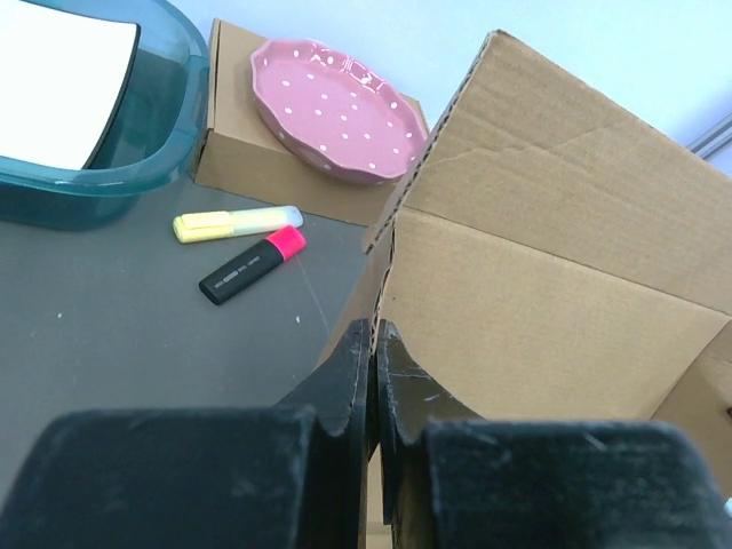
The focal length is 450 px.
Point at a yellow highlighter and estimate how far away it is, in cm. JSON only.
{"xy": [207, 225], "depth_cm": 37.0}
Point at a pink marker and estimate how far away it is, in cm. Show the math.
Position in the image: (270, 252)
Opposite edges: (244, 252), (261, 276)
Span in the image = sqrt((261 - 244)^2 + (276 - 252)^2) = 29 px
Physical span ≈ 2.5 cm
Depth = focal length * physical span / span in the image = 450 * 2.5 / 29 = 38.8 cm
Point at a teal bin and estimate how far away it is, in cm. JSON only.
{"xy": [122, 176], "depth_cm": 27.6}
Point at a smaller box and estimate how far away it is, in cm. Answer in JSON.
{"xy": [245, 160], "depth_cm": 39.6}
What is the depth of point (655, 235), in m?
0.21
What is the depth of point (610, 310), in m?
0.23
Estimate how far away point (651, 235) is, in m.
0.21
